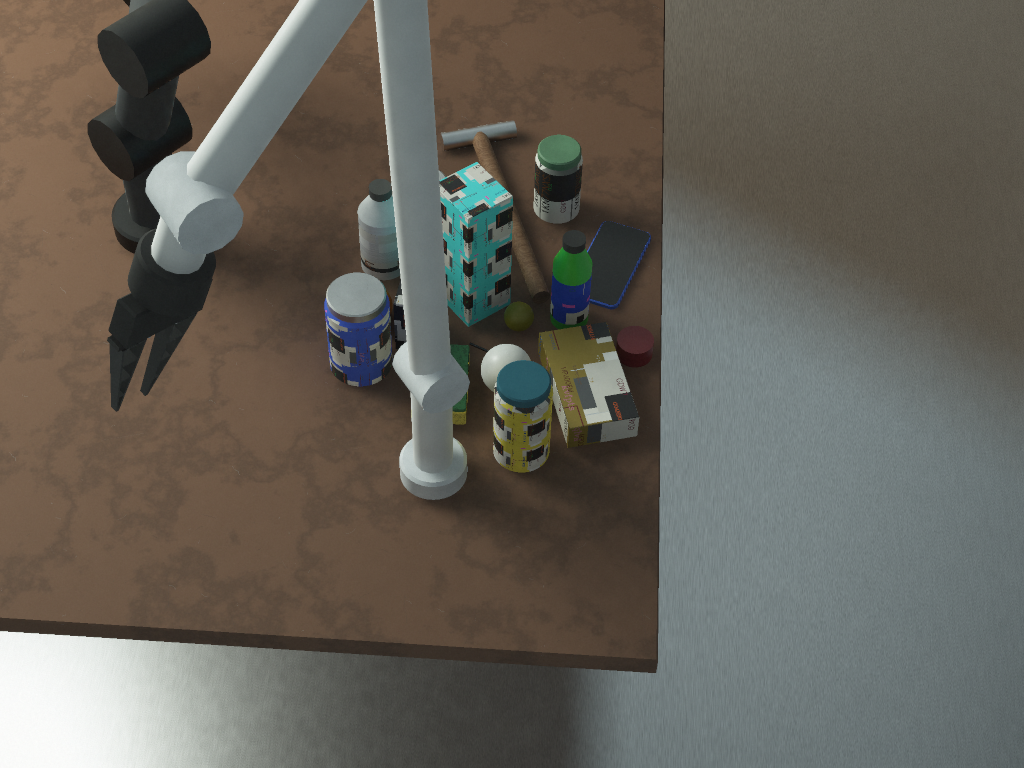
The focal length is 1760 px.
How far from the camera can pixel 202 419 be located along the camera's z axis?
7.357 feet

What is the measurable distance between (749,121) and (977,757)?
5.166 ft

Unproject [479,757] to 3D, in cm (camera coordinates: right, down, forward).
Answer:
(-5.4, 62.1, 292.0)

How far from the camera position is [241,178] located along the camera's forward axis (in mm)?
1564

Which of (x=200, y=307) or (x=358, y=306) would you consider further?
(x=358, y=306)

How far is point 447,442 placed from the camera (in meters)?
2.12

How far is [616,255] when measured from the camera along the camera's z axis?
95.51 inches

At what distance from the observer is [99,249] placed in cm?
242.6

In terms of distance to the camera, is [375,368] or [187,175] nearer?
[187,175]

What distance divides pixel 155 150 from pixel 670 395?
1406 mm

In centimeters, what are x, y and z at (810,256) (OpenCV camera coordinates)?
(62.2, -26.6, 365.6)

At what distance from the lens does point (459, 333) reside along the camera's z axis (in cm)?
234.2

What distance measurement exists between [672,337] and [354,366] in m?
1.37

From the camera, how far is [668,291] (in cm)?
358.6

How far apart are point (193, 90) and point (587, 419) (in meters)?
0.87

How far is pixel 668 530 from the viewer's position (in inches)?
126.55

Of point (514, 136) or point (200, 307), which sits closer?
point (200, 307)
